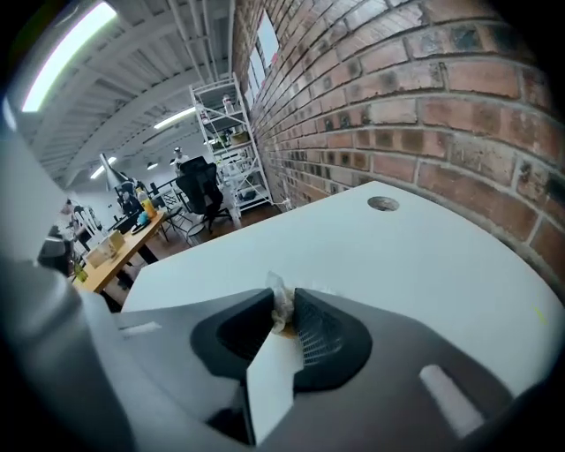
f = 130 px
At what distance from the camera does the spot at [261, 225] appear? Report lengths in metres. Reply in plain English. Roughly 0.242 metres from the viewpoint.
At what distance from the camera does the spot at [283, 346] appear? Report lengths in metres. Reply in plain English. Roughly 0.085 metres from the viewpoint.
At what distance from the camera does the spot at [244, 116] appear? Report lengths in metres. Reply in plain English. Roughly 1.455 metres from the viewpoint.
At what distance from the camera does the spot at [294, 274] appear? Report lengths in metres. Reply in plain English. Roughly 0.142 metres from the viewpoint.
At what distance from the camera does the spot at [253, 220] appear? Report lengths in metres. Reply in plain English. Roughly 1.902 metres from the viewpoint.
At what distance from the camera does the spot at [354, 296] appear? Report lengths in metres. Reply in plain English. Roughly 0.106 metres from the viewpoint.
